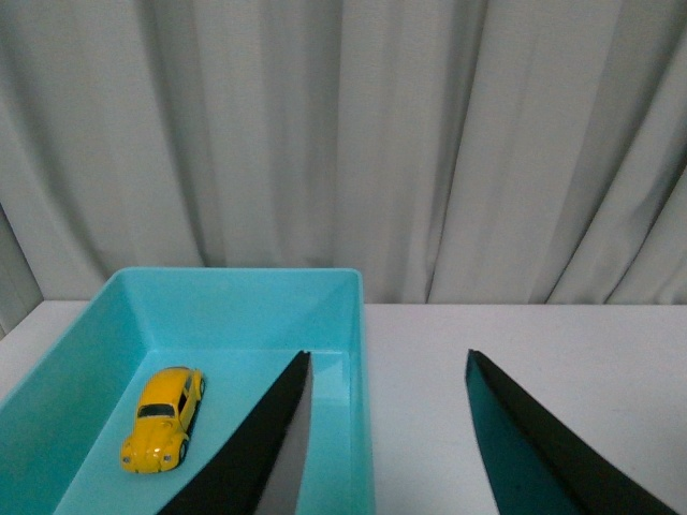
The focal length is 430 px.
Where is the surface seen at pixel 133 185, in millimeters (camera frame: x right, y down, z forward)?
(-216, -81, 439)

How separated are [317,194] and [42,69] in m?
0.286

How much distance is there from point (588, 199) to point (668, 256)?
0.139 metres

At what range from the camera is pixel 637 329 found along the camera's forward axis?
1.706ft

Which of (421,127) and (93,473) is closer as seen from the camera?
(93,473)

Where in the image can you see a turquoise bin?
(247,280)

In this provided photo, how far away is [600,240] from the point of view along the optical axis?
494mm

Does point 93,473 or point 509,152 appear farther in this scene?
point 509,152

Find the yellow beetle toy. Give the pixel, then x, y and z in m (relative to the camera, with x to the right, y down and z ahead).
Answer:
(164,417), at (-0.147, 0.127, 0.351)

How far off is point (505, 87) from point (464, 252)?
0.613 ft

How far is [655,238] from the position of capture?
499mm

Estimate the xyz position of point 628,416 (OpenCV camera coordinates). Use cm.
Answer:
(27.8, 14.9, 41.4)

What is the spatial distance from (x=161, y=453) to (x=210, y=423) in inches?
2.24

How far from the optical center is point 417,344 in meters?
0.489

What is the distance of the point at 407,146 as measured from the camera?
43.3cm

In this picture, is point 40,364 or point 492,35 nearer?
point 40,364

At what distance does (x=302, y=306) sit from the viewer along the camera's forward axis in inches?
17.36

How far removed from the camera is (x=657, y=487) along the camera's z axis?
1.157 feet

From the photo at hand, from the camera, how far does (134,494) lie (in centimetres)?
32.6
